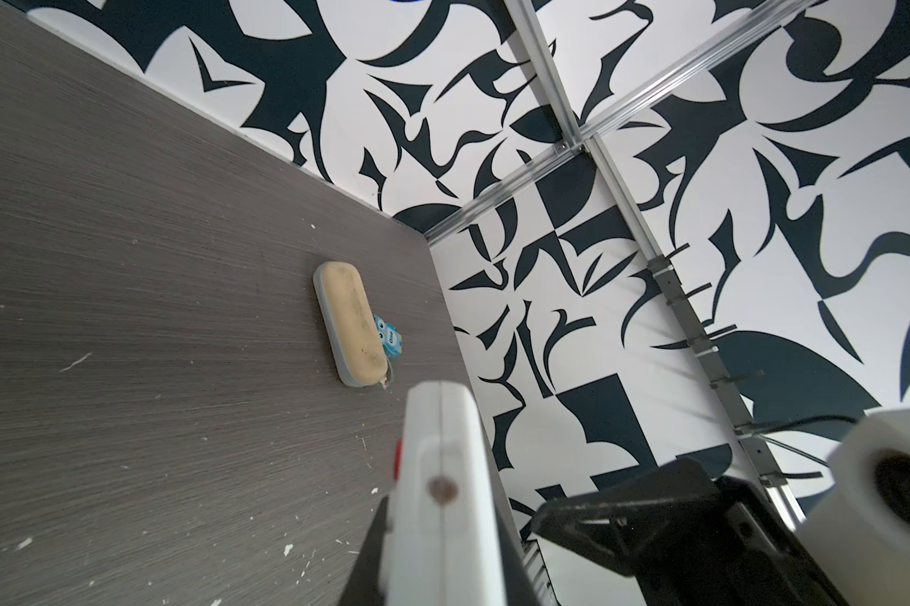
### Jaw opening for the beige oblong case near (x=361, y=362)? (Unit: centimetres) Round it.
7 cm

### What's the depth of the beige oblong case near (x=361, y=362) in this frame? (Unit: centimetres) Round it.
50 cm

### how big is the beige oblong case near (x=361, y=362) lengthwise
(Unit: centimetres) Round it.
18 cm

